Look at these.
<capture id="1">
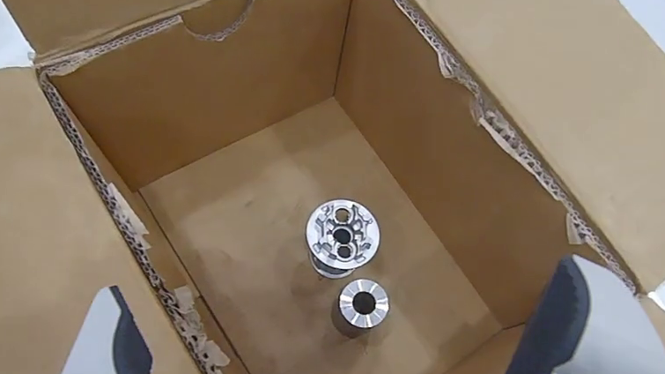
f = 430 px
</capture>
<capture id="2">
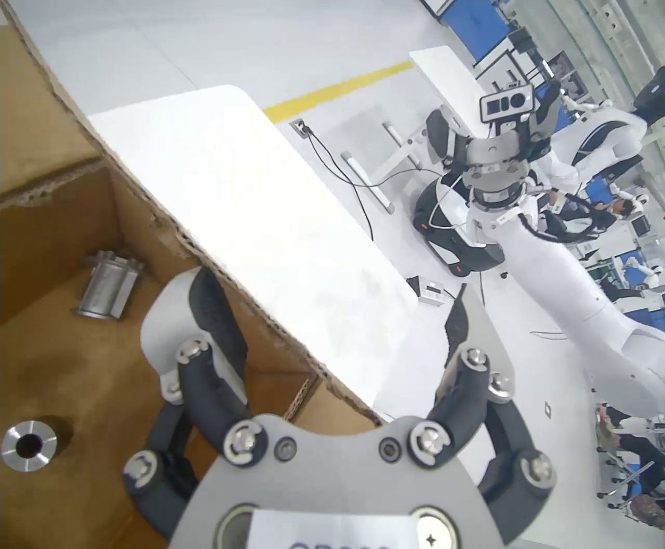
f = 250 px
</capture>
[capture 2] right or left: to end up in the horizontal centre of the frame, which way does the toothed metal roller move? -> right
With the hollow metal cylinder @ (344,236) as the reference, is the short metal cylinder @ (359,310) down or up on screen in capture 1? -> down
